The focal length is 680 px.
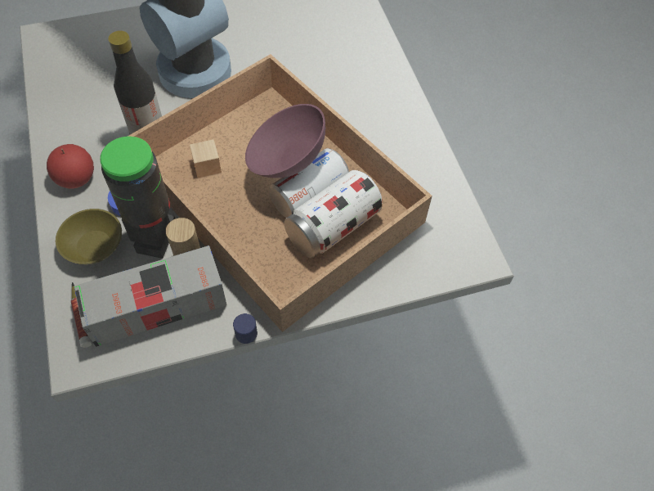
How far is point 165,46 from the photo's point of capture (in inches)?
45.31

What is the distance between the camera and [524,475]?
1.52m

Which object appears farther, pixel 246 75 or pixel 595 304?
pixel 595 304

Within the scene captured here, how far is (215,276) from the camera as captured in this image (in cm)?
96.9

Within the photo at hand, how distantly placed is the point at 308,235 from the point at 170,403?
2.558 feet

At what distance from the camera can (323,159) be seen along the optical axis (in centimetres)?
108.3

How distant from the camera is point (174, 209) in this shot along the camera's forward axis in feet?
3.59

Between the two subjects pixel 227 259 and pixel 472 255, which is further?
pixel 472 255

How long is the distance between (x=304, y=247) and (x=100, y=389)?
14.17 inches

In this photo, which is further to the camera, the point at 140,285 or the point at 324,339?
the point at 324,339

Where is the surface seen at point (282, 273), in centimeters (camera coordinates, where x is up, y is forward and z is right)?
(-4.4, 104.8, -6.9)

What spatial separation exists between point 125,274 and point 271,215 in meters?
0.26

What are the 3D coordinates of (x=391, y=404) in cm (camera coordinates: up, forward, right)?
(-37.5, 159.8, 15.3)

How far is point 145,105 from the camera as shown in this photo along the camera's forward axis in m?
1.07

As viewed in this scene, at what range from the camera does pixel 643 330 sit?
5.616ft

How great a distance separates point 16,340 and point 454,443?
1.08 metres

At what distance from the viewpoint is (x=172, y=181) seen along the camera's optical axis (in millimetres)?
1135
